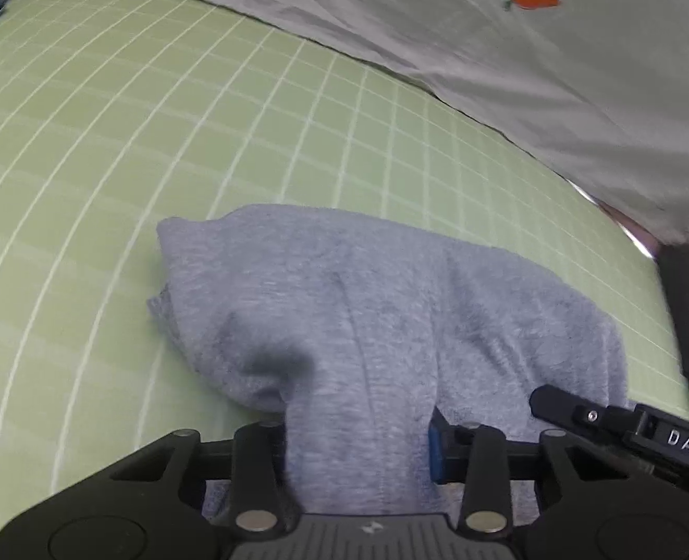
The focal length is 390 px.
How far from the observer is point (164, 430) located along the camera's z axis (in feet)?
0.52

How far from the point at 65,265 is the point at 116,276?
3.2 cm

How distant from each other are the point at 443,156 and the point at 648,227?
47.5 cm

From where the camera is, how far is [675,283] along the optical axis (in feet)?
1.73

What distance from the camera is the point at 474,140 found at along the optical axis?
16.34 inches

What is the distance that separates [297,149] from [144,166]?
114mm

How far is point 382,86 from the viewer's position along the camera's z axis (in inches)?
15.10

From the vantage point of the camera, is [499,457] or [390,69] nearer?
[499,457]

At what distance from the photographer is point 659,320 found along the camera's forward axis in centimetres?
48.2

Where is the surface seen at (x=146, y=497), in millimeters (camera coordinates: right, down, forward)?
(-39, 41, 60)

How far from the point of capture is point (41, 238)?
17.3 cm

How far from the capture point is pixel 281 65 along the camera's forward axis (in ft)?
1.08

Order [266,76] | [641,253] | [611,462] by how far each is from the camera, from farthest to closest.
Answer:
1. [641,253]
2. [266,76]
3. [611,462]

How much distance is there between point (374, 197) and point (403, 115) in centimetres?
13.6

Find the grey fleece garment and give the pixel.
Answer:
(372, 296)

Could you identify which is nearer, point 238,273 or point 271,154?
point 238,273

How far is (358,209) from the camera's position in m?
0.28

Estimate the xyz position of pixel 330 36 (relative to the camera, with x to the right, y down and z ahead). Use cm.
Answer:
(-2.0, -27.5, 37.7)

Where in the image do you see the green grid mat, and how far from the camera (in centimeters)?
[111,145], 21.7 centimeters
